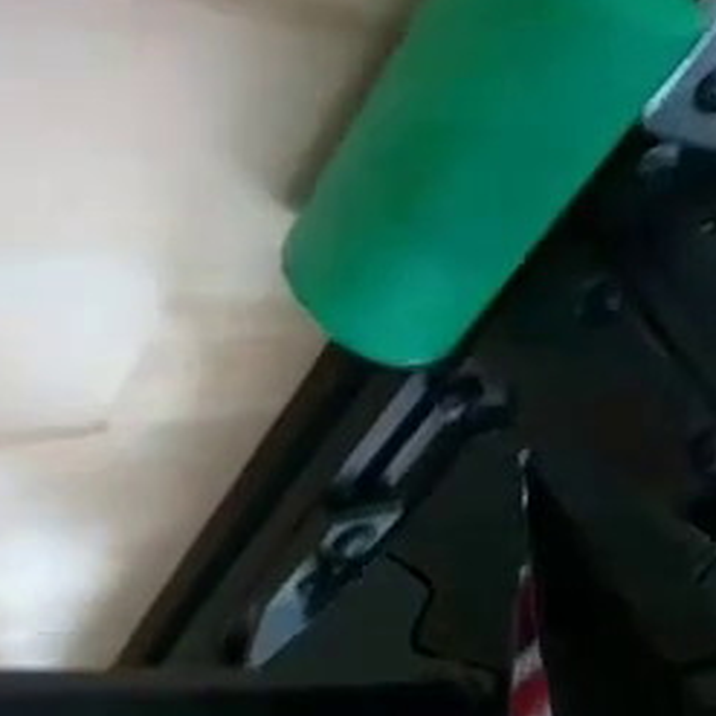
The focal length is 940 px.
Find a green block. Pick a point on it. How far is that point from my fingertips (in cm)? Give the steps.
Where the fingertips would meet: at (544, 484), depth ≈ 10.9 cm
Green block: at (555, 27), depth ≈ 11.1 cm
Ahead = object depth − fingertip depth = 11.1 − 10.9 = 0.2 cm
Right of the fingertips ≈ 0.1 cm
Down from the fingertips ≈ -5.3 cm
Total distance = √(ahead² + right² + down²) = √(0.2² + 0.1² + (-5.3)²) = 5.3 cm
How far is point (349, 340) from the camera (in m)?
0.137
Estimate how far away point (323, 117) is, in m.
0.139
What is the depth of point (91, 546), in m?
0.203
